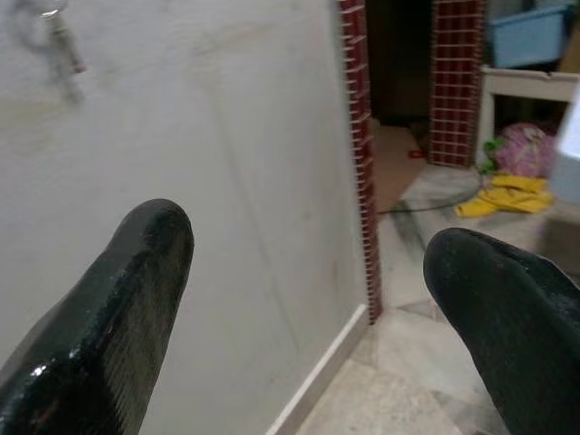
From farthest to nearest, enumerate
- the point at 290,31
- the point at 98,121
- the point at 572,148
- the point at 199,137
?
the point at 290,31 → the point at 199,137 → the point at 98,121 → the point at 572,148

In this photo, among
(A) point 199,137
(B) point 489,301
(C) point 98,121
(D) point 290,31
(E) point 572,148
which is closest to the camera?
(B) point 489,301

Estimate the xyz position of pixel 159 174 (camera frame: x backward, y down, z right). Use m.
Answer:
(-0.511, -0.058, -0.171)

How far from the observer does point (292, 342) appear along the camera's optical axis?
33.88 inches

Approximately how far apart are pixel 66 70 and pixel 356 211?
68.5cm

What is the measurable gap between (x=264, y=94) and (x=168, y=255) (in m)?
0.587

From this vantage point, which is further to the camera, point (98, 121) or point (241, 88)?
point (241, 88)

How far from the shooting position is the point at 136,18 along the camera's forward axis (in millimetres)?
442

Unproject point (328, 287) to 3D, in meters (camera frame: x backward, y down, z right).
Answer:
(-0.924, 0.161, 0.087)

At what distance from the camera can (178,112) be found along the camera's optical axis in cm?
51.3

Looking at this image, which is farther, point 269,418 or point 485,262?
point 269,418

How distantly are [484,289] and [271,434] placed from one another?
89.7cm

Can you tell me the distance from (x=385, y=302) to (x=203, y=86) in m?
0.896

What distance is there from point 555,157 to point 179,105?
0.430 metres

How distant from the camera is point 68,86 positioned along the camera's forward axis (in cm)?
40.2

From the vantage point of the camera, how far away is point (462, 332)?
0.306 ft

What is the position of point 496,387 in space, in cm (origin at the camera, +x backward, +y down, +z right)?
(-8.1, 3.5, 4.2)

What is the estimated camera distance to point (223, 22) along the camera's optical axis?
1.763 ft

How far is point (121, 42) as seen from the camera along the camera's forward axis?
1.423 ft

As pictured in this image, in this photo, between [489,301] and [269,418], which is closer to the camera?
[489,301]

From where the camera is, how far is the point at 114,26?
424mm

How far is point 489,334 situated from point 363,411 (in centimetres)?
97.1

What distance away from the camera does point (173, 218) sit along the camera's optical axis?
92 millimetres
